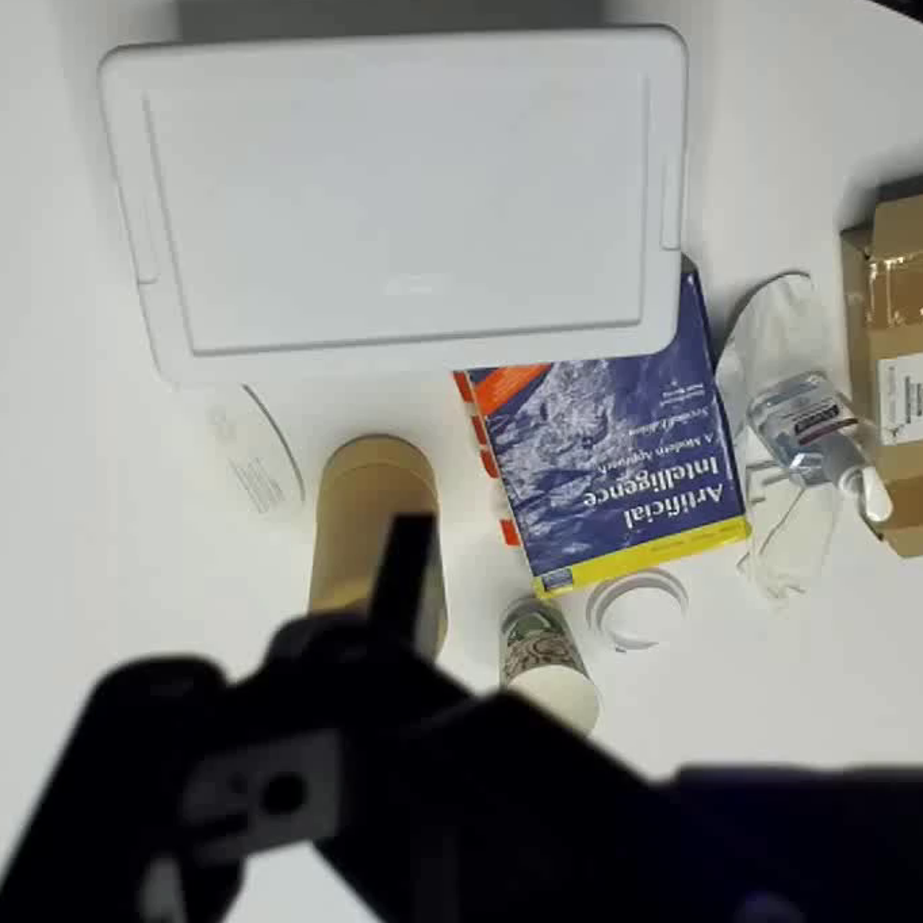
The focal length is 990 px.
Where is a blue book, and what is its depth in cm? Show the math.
Location: (615, 443)
Edge pixels: (491, 476), (721, 404)
Span in pixels = √((721 − 491)² + (476 − 404)²) = 241 px
Physical span ≈ 18.6 cm
Distance from the camera = focal length × physical span ÷ span in pixels = 990 × 18.6 ÷ 241 = 76.4 cm
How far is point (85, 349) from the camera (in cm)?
73.0
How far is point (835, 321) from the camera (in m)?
0.790
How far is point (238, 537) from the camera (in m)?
0.813
